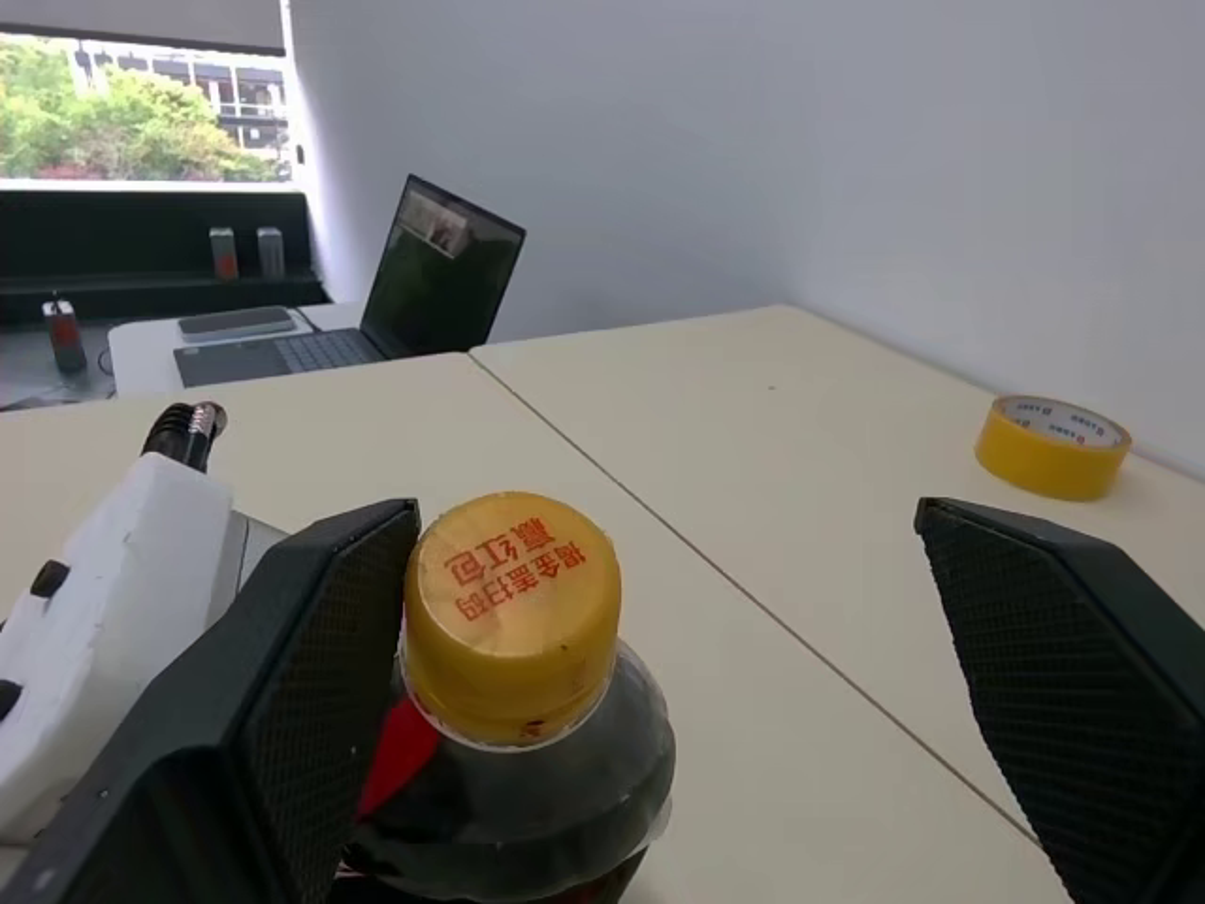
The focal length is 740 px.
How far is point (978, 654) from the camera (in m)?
0.087
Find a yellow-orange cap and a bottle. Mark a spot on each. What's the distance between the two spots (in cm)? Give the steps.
Yellow-orange cap: pixel (513, 579), depth: about 9.2 cm
Bottle: pixel (520, 776), depth: about 10.5 cm
Offset across the image: about 3.0 cm
Depth offset = 10.5 - 9.2 = 1.3 cm
Distance = sqrt(offset across the image^2 + depth offset^2) = sqrt(3.0^2 + 1.3^2) = 3.3 cm
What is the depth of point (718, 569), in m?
0.365
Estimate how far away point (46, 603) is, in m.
0.099
